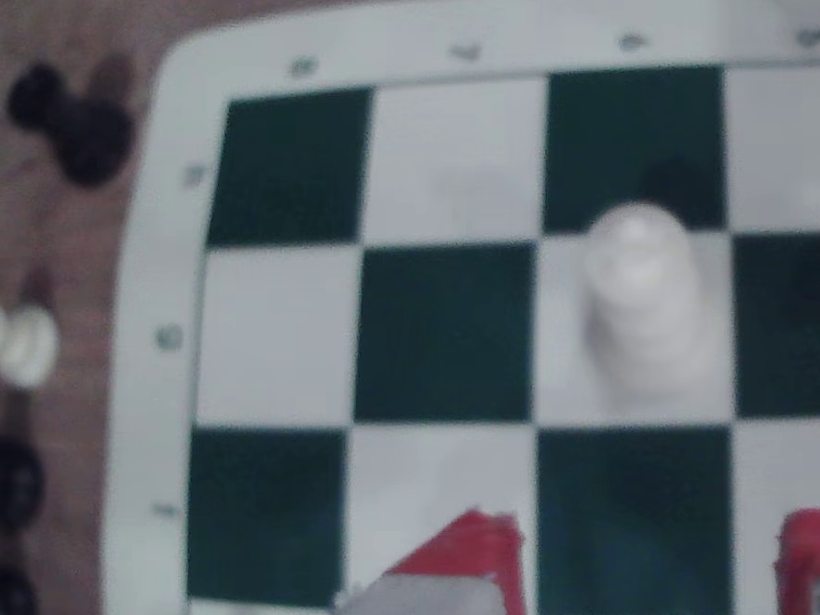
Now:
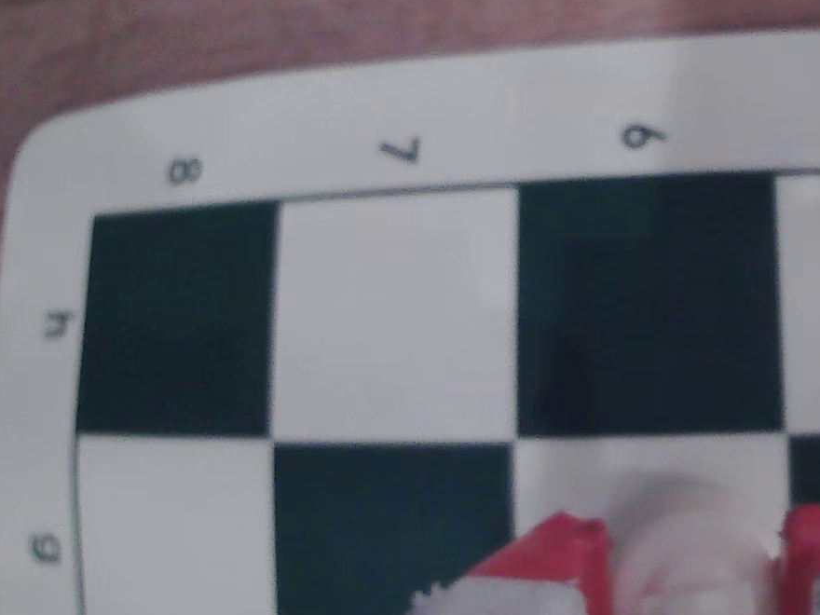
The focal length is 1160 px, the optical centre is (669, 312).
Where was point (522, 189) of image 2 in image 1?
[551, 77]
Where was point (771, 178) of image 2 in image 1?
[721, 70]
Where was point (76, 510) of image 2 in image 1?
[200, 308]
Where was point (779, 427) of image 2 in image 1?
[724, 226]
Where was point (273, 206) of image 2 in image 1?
[370, 91]
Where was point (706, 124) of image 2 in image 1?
[678, 35]
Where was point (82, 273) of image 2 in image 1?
[217, 139]
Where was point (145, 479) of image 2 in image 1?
[260, 281]
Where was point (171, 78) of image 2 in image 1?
[293, 7]
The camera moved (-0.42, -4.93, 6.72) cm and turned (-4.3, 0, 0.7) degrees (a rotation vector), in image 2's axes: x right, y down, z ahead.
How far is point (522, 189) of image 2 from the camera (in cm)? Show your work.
Same point in image 1: (551, 77)
Lens distortion: small
With the camera's turn undone = (551, 77) rotated by (4.3, 0, -0.7) degrees = (545, -14)
Parallax in y = -14 - 189 = -203 px
Pixels from centre = -14 - 312 = -326 px
Depth = (focal length × move down - pixels from centre × move ahead) / parallax = (1160 × (-4.93) - (-326) × 6.72) / (-203) = (-5718.8 - (-2190.72)) / (-203) = -3528.08 / (-203) = 17.4 cm
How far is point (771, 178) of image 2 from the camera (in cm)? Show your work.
Same point in image 1: (721, 70)
Lens distortion: small
With the camera's turn undone = (721, 70) rotated by (4.3, 0, -0.7) degrees = (718, -23)
Parallax in y = -23 - 178 = -201 px
Pixels from centre = -23 - 312 = -335 px
Depth = (focal length × move down - pixels from centre × move ahead) / parallax = (1160 × (-4.93) - (-335) × 6.72) / (-201) = (-5718.8 - (-2251.2)) / (-201) = -3467.6 / (-201) = 17.3 cm
